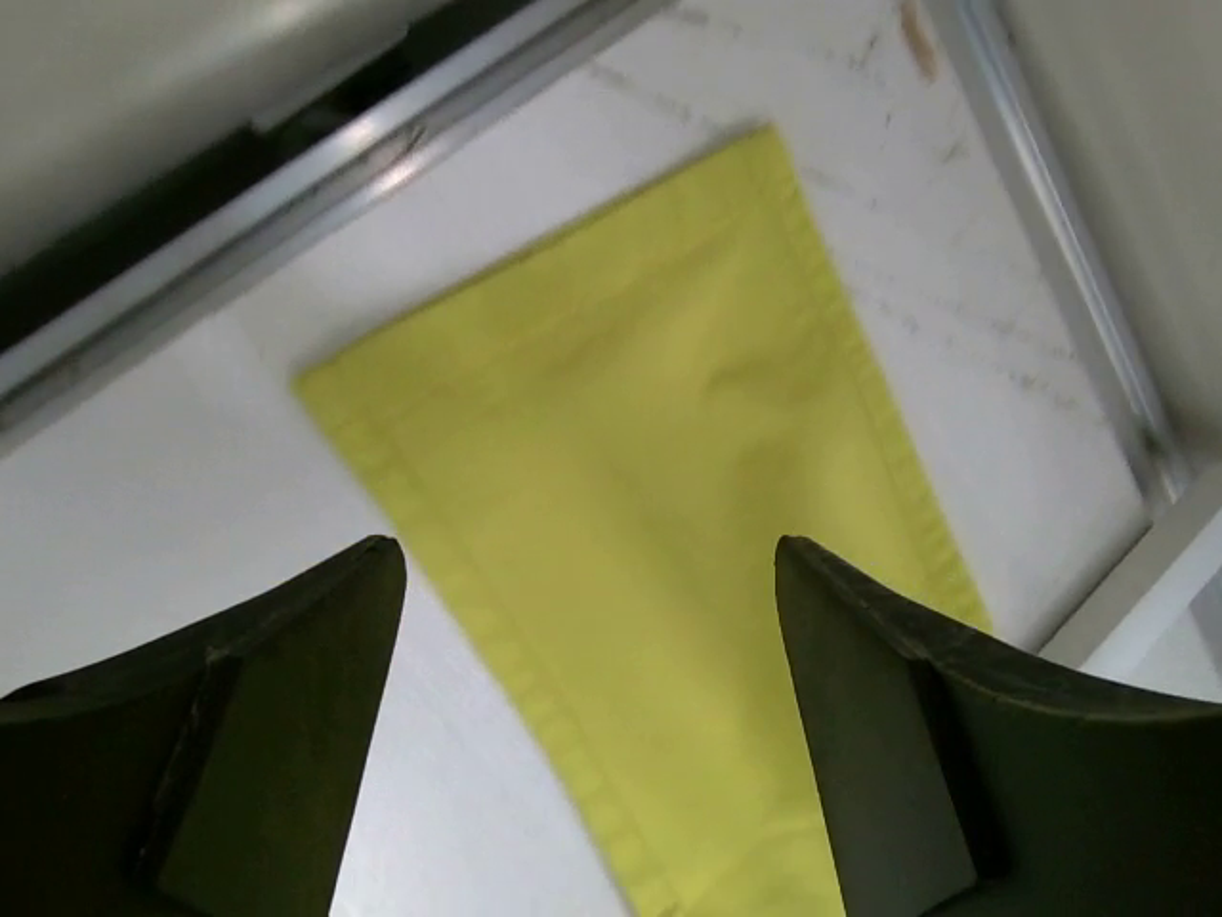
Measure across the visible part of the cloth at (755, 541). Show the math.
Real size ≈ 18.1 cm
Edges: (501, 680), (913, 455)
Apparent size = √((913 - 501)² + (680 - 455)²) = 469 px
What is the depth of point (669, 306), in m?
0.258
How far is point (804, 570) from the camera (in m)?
0.127
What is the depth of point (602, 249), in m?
0.248
